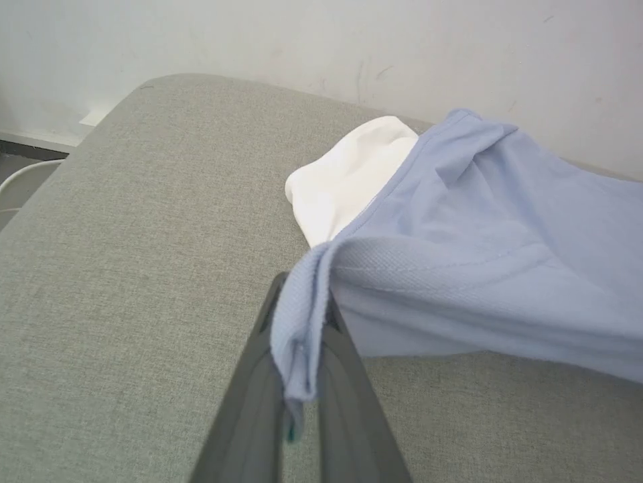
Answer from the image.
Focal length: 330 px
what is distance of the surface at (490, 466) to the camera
about 19.6 cm

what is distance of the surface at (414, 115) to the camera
about 60.1 cm

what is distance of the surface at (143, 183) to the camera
about 27.8 cm

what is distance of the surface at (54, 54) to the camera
about 58.8 cm

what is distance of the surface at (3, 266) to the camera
about 22.1 cm

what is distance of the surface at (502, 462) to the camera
about 19.8 cm

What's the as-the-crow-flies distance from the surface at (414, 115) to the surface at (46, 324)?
about 60.2 cm

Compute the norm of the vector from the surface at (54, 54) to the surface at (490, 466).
about 88.5 cm

